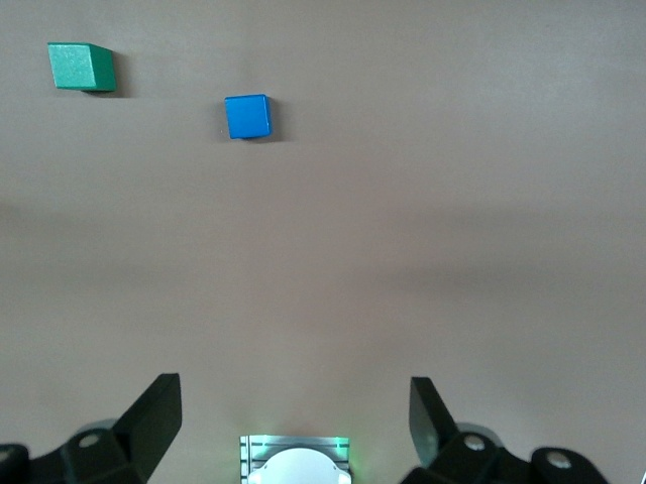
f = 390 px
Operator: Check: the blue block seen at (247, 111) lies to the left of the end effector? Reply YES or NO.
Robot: YES
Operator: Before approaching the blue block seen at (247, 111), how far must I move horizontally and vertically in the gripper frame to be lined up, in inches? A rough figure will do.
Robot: Move 3 inches left and 7 inches up.
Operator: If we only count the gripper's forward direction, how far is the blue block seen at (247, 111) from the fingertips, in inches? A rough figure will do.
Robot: 13 inches more.
